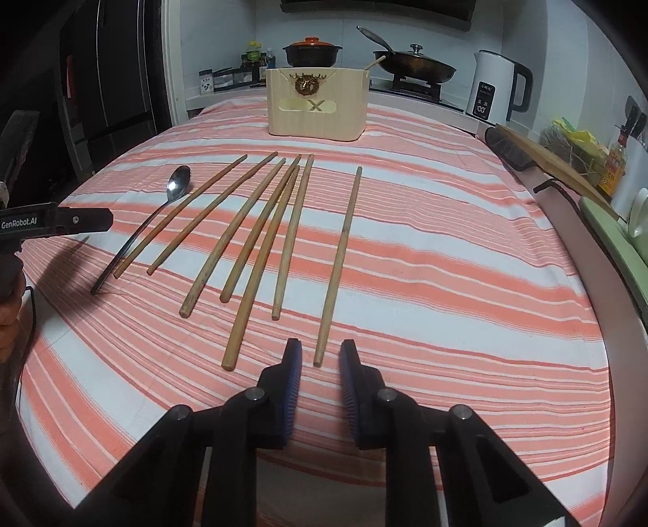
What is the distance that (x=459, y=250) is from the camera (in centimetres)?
18.2

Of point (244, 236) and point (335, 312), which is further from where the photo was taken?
point (244, 236)

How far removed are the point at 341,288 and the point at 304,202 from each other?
10.6 centimetres

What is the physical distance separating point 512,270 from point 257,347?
0.210 m

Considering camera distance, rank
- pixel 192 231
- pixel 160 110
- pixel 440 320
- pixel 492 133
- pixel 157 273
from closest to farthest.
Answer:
pixel 440 320 → pixel 157 273 → pixel 192 231 → pixel 492 133 → pixel 160 110

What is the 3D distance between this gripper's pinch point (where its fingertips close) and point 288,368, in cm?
3.7

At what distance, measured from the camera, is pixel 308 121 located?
34.1 cm

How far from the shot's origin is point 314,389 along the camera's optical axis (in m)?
0.112

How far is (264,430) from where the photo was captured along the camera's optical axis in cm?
6.2

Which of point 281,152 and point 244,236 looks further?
point 281,152

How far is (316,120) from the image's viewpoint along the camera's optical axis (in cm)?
33.7

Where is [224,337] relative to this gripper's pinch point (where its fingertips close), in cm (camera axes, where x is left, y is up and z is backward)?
(5.4, 0.5, 0.0)

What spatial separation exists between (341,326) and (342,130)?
333 mm

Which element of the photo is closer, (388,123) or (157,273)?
(157,273)

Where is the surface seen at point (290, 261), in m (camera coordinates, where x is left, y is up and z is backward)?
(0.020, 0.013, -0.169)

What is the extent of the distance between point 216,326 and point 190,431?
0.264ft

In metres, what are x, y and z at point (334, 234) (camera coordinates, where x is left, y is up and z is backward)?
(-0.012, 0.036, -0.191)

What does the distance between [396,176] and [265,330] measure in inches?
9.24

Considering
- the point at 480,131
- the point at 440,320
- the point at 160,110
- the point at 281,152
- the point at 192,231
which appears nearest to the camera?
the point at 440,320

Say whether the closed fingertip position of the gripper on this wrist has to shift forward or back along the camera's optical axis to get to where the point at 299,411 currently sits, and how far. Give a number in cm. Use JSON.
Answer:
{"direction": "back", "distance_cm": 2.4}

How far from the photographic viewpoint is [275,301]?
146 millimetres

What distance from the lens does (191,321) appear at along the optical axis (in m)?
0.135

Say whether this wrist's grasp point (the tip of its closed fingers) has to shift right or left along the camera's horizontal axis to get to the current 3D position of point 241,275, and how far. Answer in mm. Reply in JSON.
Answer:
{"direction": "left", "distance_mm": 52}

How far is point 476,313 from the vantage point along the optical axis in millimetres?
141

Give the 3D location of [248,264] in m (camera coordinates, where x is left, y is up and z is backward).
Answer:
(0.049, 0.011, -0.166)

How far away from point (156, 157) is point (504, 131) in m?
0.706

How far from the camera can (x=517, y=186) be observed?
0.284m
